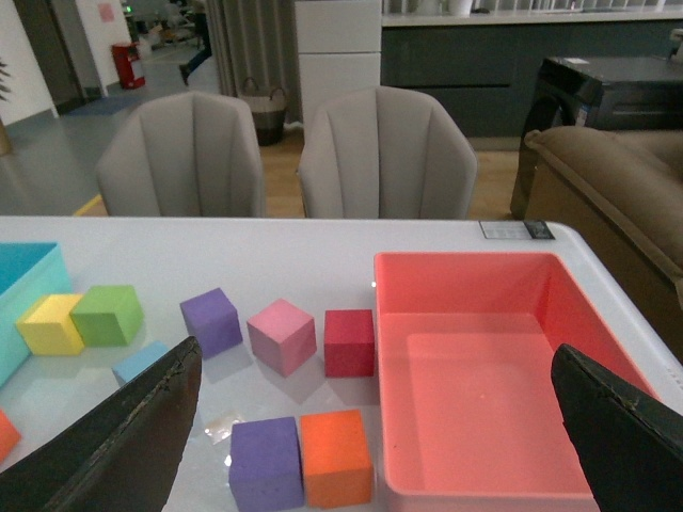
* **viewer distance to the pink cube seen at [283, 330]:** 52.1 cm.
* **forward gap from the fingertips along the approach axis to the orange cube seen at [337, 463]:** 15.6 cm.
* **the purple cube seen at [267, 482] axial distance ahead of gripper:** 14.4 cm.
* **horizontal and vertical end effector correction for the orange cube seen at [337, 463]:** Left by 1.2 cm, then down by 26.9 cm.
* **the purple cube seen at [267, 482] lateral position vs fingertips:** Left by 7.3 cm.
* **the pink cube seen at [283, 330] left/right of gripper:** Left.
